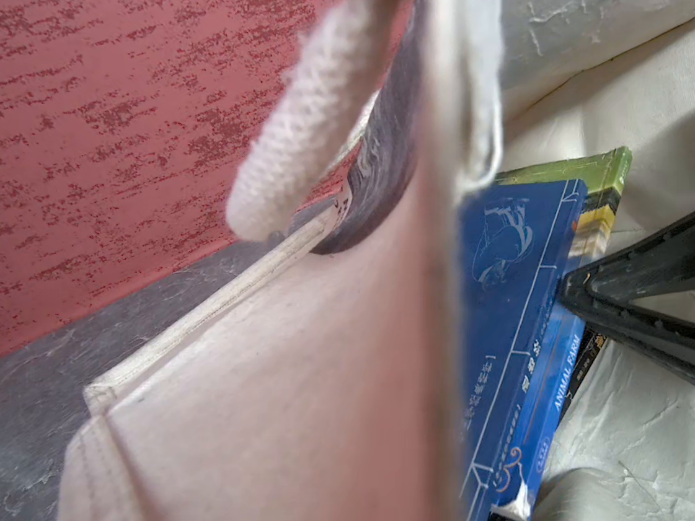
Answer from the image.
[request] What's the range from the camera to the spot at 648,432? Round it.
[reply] 24 centimeters
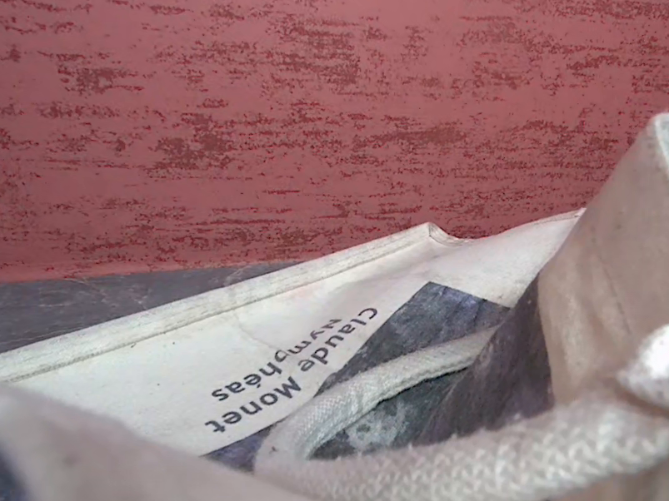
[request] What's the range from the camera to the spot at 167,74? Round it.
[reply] 53 centimeters
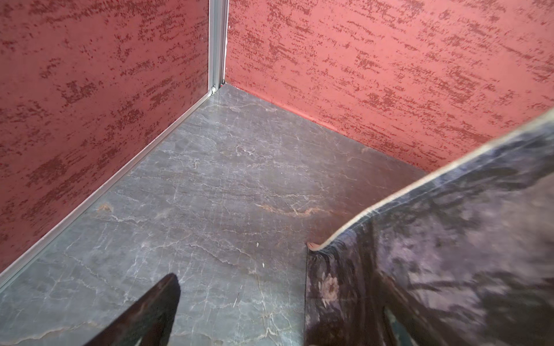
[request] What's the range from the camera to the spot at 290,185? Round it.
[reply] 39 centimeters
